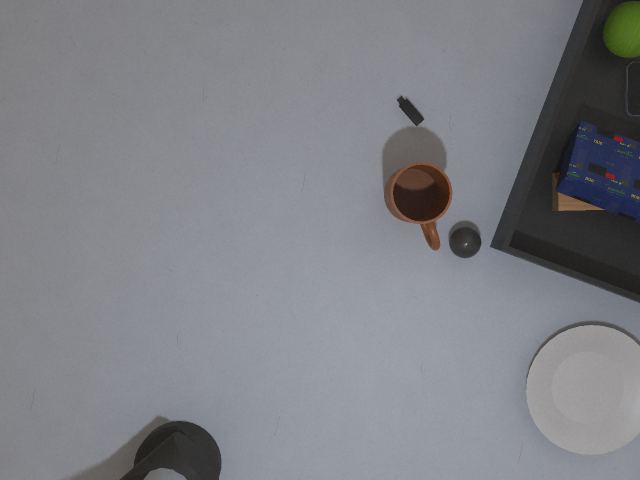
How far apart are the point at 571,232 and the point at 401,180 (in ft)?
0.738

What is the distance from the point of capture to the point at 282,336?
118.1 centimetres

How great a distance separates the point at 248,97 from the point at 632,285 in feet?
1.775

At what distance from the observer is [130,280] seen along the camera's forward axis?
117.8cm

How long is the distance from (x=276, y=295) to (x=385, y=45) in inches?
13.56

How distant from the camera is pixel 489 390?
118.3 centimetres

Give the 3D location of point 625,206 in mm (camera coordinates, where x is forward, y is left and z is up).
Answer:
(1086, -358, 39)

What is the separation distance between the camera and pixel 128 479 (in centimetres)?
107.6

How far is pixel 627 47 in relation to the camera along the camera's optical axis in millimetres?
1111

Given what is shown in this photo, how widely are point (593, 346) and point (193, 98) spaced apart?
0.595 meters

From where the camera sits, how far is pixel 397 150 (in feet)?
3.846

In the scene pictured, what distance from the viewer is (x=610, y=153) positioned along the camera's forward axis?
109.8 cm

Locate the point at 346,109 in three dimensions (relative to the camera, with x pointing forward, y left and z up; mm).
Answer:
(1170, -33, 165)

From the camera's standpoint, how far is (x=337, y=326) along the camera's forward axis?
3.872ft
